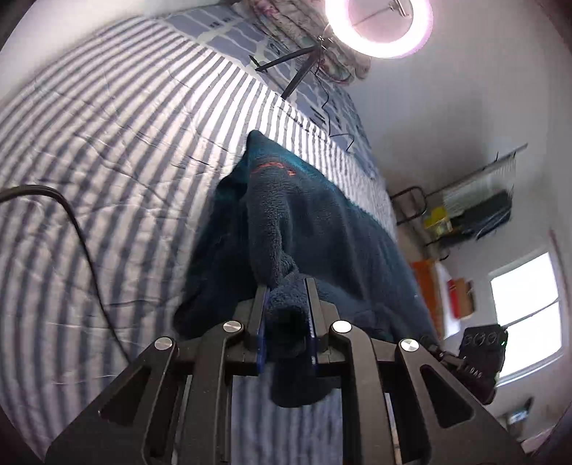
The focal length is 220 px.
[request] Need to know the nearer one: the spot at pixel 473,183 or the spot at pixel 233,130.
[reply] The spot at pixel 233,130.
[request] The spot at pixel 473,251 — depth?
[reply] 248.9 cm.
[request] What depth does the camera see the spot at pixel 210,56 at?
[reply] 32.8 cm.
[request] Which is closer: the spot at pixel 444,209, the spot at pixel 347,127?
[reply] The spot at pixel 347,127.
